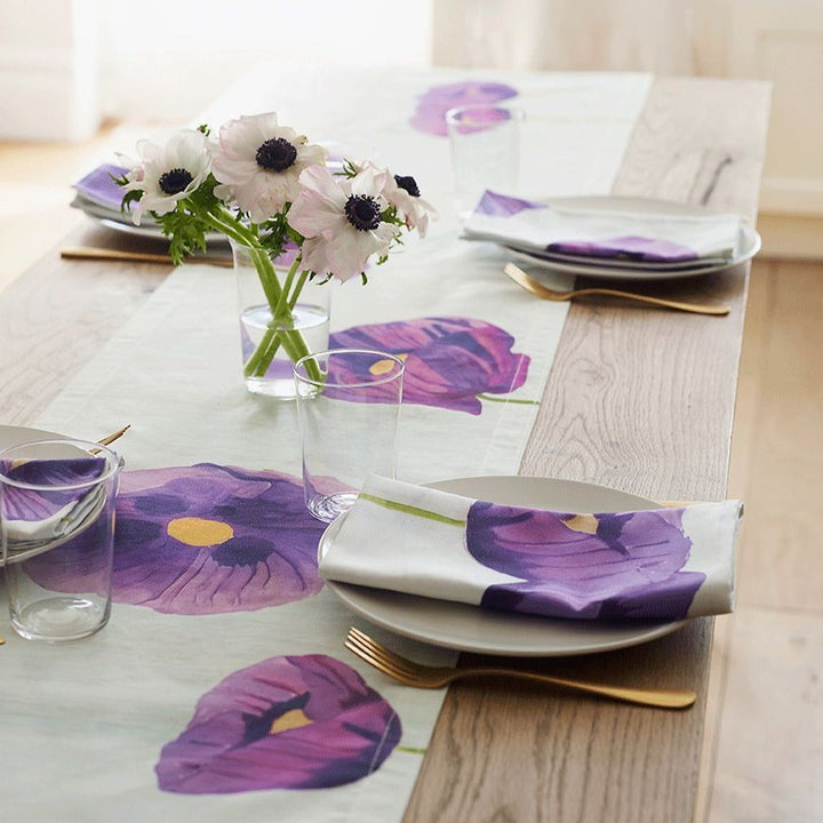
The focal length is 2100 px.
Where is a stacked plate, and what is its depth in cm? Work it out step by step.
Location: (614, 236)
Endpoints: (465, 224), (758, 247)
Size in the image = sqrt((758 - 465)**2 + (247 - 224)**2) = 294 px
Physical size ~ 26.4 cm
Distance = focal length * physical size / size in the image = 2100 * 26.4 / 294 = 188.6 cm
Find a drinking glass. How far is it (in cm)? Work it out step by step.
Location: (346, 424)
Endpoints: (328, 520), (360, 349)
Size in the image = sqrt((360 - 328)**2 + (520 - 349)**2) = 174 px
Physical size ~ 11.5 cm
Distance = focal length * physical size / size in the image = 2100 * 11.5 / 174 = 138.8 cm
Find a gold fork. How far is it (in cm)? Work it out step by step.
Location: (452, 674)
Endpoints: (345, 644), (692, 702)
Size in the image = sqrt((692 - 345)**2 + (702 - 644)**2) = 352 px
Physical size ~ 20.6 cm
Distance = focal length * physical size / size in the image = 2100 * 20.6 / 352 = 122.9 cm
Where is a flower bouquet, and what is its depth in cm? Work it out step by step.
Location: (272, 222)
Endpoints: (137, 149), (366, 279)
Size in the image = sqrt((366 - 137)**2 + (279 - 149)**2) = 263 px
Physical size ~ 18.3 cm
Distance = focal length * physical size / size in the image = 2100 * 18.3 / 263 = 146.1 cm
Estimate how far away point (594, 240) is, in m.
1.874
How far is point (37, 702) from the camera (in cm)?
120.7
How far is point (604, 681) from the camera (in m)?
1.231
